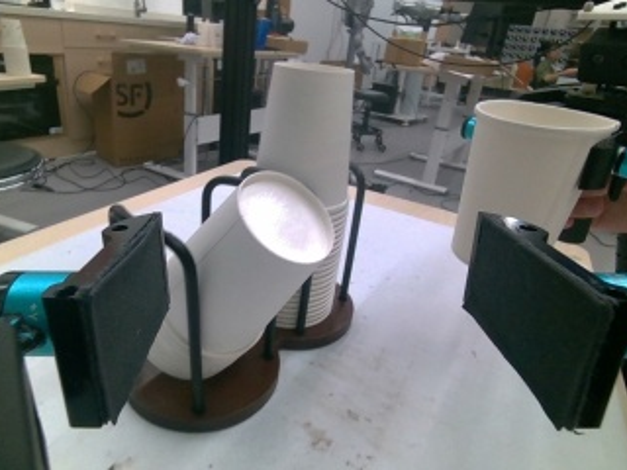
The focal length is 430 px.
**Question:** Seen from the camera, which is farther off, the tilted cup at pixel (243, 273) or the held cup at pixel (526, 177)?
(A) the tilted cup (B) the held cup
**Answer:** B

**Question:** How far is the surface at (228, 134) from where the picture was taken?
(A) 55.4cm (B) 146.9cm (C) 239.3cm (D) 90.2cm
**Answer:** B

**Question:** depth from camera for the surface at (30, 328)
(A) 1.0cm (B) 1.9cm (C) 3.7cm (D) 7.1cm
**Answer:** D

